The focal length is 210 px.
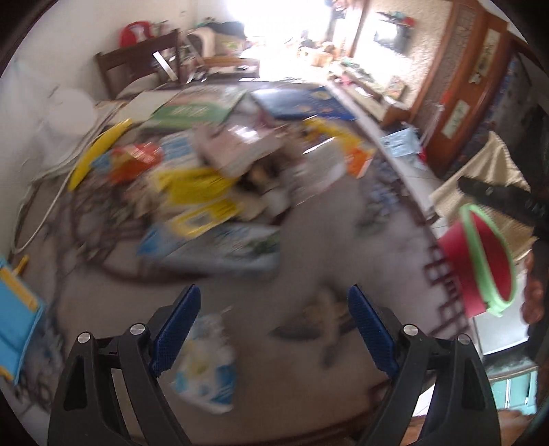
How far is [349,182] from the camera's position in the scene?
337 mm

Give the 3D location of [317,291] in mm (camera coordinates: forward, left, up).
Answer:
(229, -49, -68)

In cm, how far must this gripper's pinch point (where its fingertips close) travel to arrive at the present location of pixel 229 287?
10.4

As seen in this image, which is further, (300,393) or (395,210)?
(395,210)

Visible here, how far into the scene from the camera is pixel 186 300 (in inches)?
3.59

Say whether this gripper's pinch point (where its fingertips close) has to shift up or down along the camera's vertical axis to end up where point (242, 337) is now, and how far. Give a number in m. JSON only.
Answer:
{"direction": "down", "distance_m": 0.072}

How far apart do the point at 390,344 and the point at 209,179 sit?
0.22 metres

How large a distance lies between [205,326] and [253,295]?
0.200ft

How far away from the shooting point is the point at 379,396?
163 mm

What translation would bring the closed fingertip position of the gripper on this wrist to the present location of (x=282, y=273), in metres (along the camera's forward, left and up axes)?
(0.105, -0.009, -0.013)

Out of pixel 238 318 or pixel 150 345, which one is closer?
pixel 150 345

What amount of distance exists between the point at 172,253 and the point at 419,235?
1.192ft

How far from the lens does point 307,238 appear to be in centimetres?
26.6

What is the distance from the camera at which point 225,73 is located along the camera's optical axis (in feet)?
5.04

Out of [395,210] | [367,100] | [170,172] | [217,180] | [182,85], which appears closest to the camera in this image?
[170,172]

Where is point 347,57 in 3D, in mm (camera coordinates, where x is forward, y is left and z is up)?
(2670, -1319, 3137)

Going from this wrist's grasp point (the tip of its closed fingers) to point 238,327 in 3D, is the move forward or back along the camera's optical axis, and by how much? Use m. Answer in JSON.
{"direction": "forward", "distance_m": 0.066}

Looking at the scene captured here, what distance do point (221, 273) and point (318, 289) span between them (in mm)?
110

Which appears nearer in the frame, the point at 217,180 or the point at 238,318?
the point at 238,318

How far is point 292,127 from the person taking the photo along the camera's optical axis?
278mm

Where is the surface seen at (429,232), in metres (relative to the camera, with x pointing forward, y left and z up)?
(0.305, -0.276, -0.001)

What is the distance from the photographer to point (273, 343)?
19.3cm

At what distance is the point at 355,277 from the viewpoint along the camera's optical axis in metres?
0.24

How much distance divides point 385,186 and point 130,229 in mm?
423

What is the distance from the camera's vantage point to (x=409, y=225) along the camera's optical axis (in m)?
0.31

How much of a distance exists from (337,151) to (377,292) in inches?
8.13

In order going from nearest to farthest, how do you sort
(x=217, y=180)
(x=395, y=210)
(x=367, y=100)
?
(x=217, y=180) → (x=395, y=210) → (x=367, y=100)
